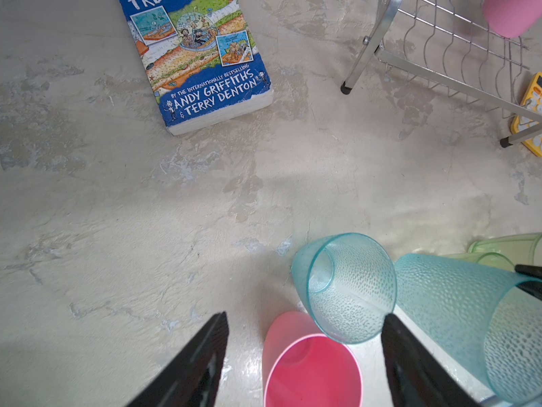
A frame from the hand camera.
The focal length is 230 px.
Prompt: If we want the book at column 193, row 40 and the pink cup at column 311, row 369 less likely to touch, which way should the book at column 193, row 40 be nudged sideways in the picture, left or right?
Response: left

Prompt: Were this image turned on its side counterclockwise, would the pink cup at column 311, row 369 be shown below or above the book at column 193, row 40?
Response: above

